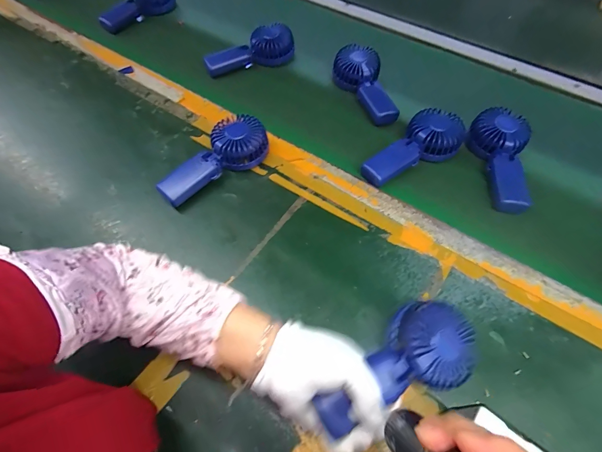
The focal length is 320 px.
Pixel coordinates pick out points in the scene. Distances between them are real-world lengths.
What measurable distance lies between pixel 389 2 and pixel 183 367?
1.723 meters

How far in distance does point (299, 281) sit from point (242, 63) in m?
0.462

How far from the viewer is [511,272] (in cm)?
41.0

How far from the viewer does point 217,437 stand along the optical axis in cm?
32.3

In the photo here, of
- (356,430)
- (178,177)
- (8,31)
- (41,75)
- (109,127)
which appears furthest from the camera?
(8,31)

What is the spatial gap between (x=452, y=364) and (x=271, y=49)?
616 mm

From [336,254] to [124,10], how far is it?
714 millimetres

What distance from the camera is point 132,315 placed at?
0.302 metres

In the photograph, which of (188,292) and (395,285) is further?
(395,285)

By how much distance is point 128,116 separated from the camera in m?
0.553

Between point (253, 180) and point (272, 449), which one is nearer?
point (272, 449)

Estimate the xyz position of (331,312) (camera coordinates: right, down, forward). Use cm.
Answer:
(3.7, 10.6, 39.0)

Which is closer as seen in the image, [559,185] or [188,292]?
[188,292]

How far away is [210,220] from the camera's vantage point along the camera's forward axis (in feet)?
1.497

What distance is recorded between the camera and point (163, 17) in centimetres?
72.3

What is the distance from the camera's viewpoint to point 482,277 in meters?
0.406

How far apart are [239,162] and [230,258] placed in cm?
15.2

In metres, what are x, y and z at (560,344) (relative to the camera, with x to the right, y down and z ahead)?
(0.296, 0.135, 0.363)

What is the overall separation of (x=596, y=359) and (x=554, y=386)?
6.5 centimetres

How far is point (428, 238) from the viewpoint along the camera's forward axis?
0.439 metres

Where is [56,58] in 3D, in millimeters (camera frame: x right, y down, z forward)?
(-486, -333, 634)

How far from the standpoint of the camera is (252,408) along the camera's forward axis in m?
0.337

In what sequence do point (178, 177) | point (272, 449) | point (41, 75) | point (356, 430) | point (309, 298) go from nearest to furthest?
point (356, 430) → point (272, 449) → point (309, 298) → point (178, 177) → point (41, 75)
